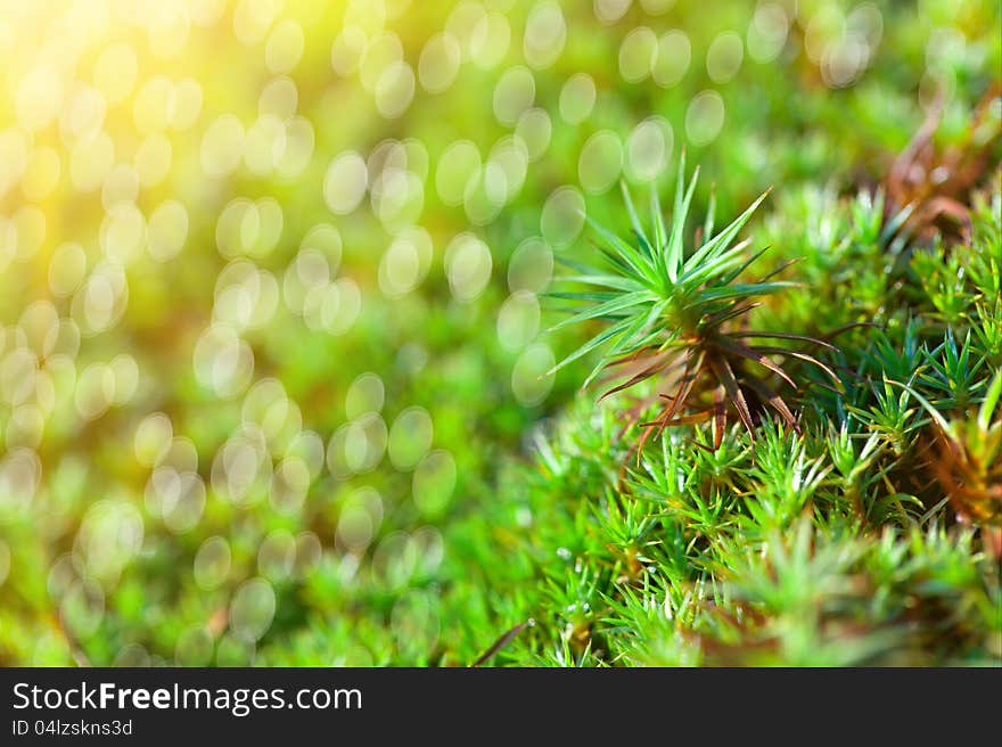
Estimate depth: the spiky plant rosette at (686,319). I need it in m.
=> 0.106 m
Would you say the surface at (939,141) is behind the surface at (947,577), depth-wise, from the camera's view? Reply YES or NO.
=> YES
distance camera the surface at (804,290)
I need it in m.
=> 0.120 m
